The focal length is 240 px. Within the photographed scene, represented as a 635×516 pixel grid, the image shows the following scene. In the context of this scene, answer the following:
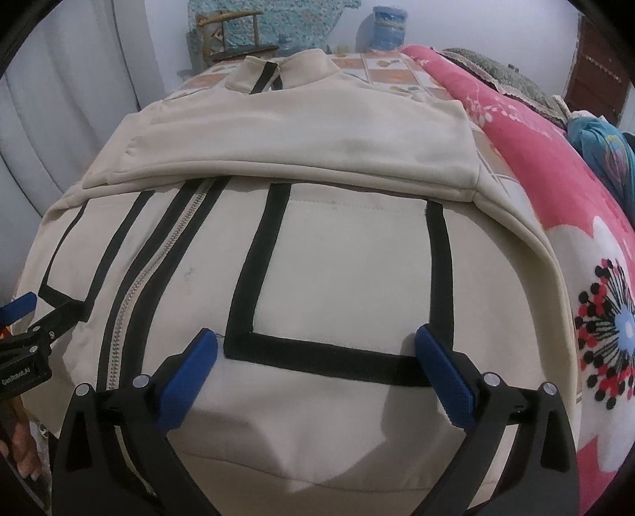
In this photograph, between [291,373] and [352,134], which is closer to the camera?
[291,373]

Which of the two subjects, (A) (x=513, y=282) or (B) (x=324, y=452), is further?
(A) (x=513, y=282)

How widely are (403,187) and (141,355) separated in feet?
0.626

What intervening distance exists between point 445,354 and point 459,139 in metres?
0.194

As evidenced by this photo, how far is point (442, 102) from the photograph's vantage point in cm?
23.0

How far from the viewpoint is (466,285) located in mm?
121

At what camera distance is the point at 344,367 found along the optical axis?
0.336 feet

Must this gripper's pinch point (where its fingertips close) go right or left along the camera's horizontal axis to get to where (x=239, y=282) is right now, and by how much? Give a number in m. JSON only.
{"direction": "left", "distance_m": 0.041}

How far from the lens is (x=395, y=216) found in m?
0.150

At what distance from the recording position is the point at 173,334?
10.7 cm

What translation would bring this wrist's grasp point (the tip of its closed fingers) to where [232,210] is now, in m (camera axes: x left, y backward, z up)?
(0.056, -0.027, 0.072)

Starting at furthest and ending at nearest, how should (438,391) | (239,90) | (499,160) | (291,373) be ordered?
(239,90), (499,160), (291,373), (438,391)

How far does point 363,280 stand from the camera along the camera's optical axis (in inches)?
4.98

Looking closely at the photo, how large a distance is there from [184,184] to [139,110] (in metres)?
1.936

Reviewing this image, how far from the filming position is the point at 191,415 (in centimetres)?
8.8

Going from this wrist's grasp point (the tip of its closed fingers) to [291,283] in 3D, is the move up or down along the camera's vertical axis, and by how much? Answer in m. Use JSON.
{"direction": "up", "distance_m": 0.026}

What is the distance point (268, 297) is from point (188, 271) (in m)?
0.052

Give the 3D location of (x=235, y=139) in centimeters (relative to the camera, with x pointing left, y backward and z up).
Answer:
(6.9, -18.6, 10.7)

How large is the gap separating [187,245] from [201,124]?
0.510 feet

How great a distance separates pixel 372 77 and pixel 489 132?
9.66 inches

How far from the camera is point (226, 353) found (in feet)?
0.346

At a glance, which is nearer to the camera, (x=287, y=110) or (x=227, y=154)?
(x=227, y=154)

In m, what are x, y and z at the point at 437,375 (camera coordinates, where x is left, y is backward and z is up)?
(-0.051, -0.083, -0.046)

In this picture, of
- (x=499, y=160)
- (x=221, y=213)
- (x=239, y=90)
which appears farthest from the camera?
(x=239, y=90)

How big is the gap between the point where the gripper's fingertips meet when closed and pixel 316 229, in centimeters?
5.9

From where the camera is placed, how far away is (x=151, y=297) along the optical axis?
113mm

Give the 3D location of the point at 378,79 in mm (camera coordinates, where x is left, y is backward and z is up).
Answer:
(-117, -345, 335)
